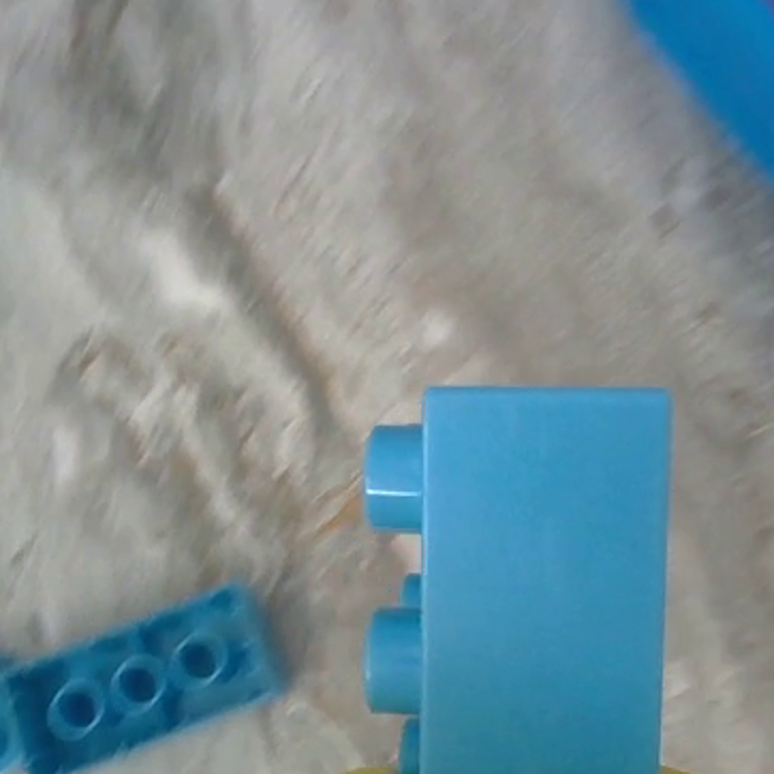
Prompt: In a NumPy image array indexed as img[row, col] with row 0 at the top, is the row index of the blue lego @ (533, 490) larger than that of the blue brick @ (191, 661)?
Response: No.

Prompt: If you slide a card upward over the picture from the bottom, which of the blue lego @ (533, 490) or the blue brick @ (191, 661) disappears sooner?
Response: The blue brick.

Prompt: Would turning the camera right reduce the error in centring the blue lego @ (533, 490)?
Response: Yes.

Prompt: If an ultrasonic sensor beside the lens pinged both, which echo would return first: the blue brick @ (191, 661) or the blue lego @ (533, 490)?
Response: The blue lego.

Prompt: Which of the two gets the larger horizontal pixel coordinate, the blue lego @ (533, 490) or the blue brick @ (191, 661)?
Response: The blue lego.

Prompt: If a robot cleared objects in order of distance from the camera, nearest first, would the blue brick @ (191, 661) be cleared before the blue lego @ (533, 490)?
Response: No.

